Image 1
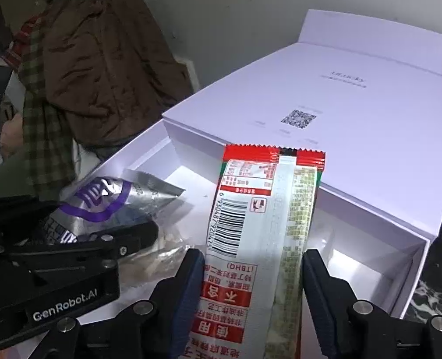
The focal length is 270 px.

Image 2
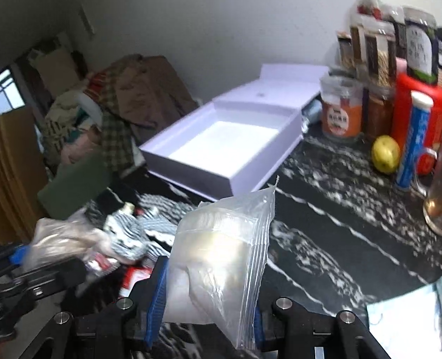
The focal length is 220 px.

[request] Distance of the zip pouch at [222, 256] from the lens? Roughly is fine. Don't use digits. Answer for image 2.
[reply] nine centimetres
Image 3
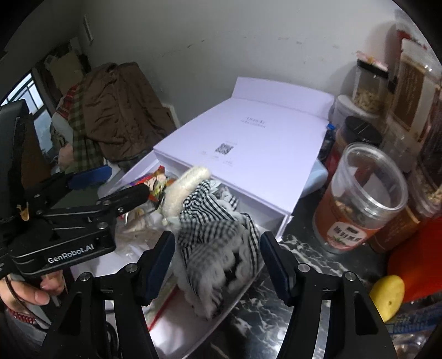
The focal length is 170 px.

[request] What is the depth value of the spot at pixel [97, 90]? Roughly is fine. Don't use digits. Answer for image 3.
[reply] forty-six centimetres
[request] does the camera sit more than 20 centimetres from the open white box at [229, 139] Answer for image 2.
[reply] yes
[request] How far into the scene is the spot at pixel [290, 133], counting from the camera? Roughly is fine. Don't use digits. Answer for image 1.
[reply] seventeen centimetres
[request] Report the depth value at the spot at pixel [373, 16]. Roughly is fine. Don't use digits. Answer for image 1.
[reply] twenty-six centimetres
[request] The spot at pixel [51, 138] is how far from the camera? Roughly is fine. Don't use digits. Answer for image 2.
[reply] one hundred fifty-six centimetres
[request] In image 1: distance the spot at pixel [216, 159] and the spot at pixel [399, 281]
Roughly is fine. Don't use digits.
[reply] fifteen centimetres
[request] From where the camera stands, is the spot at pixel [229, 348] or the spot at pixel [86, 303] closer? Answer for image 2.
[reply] the spot at pixel [229, 348]
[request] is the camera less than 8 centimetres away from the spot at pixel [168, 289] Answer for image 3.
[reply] no
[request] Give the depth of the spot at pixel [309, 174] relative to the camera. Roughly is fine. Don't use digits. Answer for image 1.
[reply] thirteen centimetres
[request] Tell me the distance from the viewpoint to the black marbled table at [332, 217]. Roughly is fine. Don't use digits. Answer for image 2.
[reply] twenty-five centimetres
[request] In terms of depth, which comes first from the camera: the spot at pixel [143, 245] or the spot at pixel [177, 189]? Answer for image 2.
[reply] the spot at pixel [143, 245]
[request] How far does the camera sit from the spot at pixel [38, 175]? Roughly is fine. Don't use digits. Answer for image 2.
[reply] ninety-four centimetres
